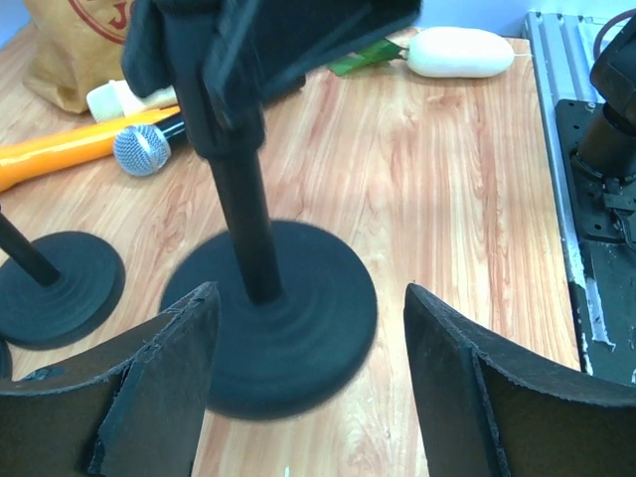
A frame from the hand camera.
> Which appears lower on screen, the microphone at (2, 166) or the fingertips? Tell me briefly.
In the photo, the fingertips appear lower than the microphone at (2, 166).
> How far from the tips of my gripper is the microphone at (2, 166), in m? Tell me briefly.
approx 0.408 meters
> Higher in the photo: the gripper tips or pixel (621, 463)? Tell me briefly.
In the photo, the gripper tips appear higher than pixel (621, 463).
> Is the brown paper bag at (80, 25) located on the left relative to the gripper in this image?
yes
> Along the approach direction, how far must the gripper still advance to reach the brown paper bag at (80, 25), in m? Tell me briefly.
Roughly 0.356 meters ahead of the tips.
